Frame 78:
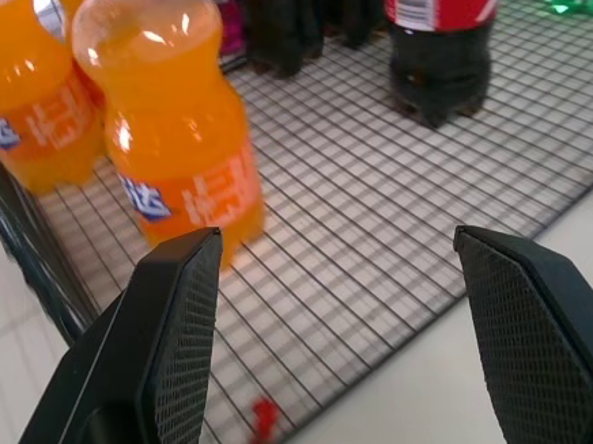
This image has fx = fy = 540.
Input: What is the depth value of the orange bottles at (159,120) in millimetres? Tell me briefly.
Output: Looks like 207 mm.
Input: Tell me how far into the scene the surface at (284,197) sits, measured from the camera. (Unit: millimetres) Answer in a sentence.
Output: It's 295 mm away.
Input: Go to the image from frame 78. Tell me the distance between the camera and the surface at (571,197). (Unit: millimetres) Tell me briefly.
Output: 266 mm from the camera.
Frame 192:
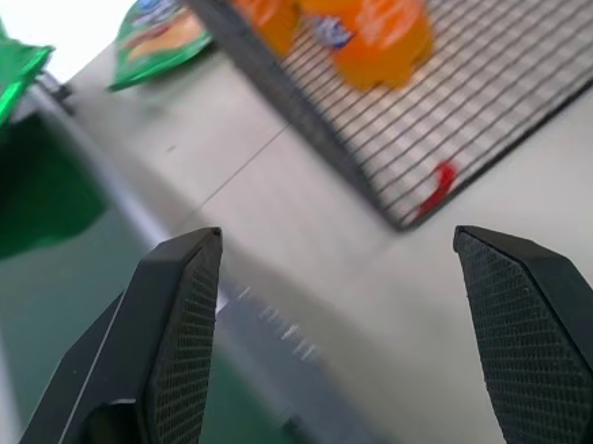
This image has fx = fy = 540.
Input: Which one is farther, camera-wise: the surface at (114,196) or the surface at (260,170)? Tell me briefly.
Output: Looks like the surface at (260,170).
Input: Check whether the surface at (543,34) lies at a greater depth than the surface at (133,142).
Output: no
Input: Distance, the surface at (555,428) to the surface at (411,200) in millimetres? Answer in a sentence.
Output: It comes to 193 mm.
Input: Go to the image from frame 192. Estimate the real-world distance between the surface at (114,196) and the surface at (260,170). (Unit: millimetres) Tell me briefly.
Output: Around 98 mm.
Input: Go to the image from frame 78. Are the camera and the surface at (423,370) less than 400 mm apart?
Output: yes
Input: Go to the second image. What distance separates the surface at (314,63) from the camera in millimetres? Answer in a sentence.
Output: It's roughly 374 mm from the lens.
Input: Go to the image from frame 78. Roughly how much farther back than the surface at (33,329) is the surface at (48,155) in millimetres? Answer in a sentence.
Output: I'd say 47 mm.
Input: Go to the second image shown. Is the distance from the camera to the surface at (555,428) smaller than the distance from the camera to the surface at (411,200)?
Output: yes
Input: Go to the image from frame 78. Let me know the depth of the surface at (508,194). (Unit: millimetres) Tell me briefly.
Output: 274 mm.
